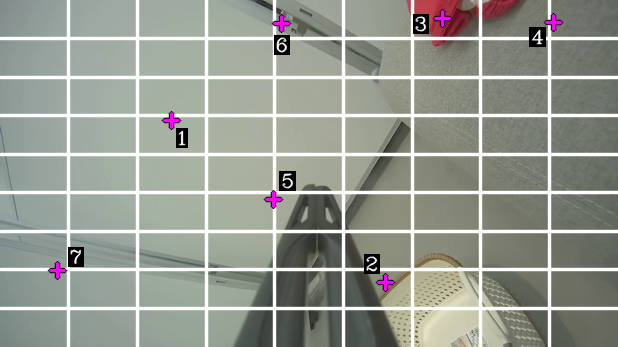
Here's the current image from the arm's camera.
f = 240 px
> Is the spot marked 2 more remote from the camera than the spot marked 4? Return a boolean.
True
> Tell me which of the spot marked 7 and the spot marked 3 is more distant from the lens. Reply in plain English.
The spot marked 7, I'd say.
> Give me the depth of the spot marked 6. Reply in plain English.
0.639 m from the camera.
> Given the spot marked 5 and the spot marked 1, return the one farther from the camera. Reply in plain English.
I'd go with the spot marked 5.
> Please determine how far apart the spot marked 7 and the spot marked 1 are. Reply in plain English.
My estimate is 0.647 m.
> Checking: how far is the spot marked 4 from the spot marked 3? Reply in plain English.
I get 0.086 m.
